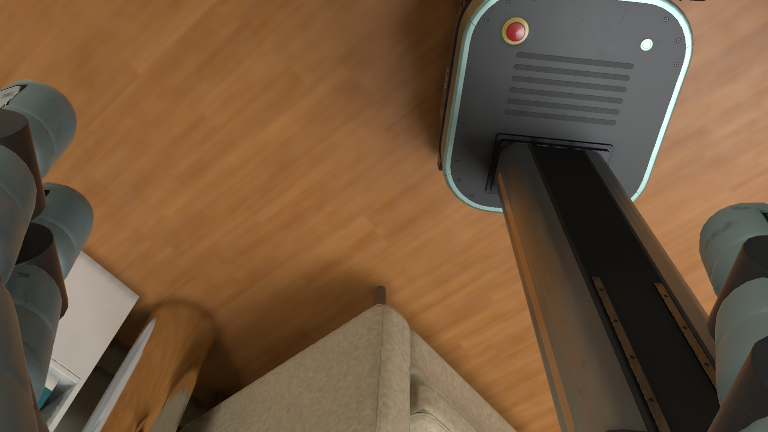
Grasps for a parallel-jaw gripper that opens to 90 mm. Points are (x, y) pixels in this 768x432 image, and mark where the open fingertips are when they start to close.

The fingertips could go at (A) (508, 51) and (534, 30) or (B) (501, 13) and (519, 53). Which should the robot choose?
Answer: B

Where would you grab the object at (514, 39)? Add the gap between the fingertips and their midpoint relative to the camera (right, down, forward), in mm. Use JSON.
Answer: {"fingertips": [[501, 40], [529, 21]], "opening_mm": 56, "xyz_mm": [234, -330, 1062]}

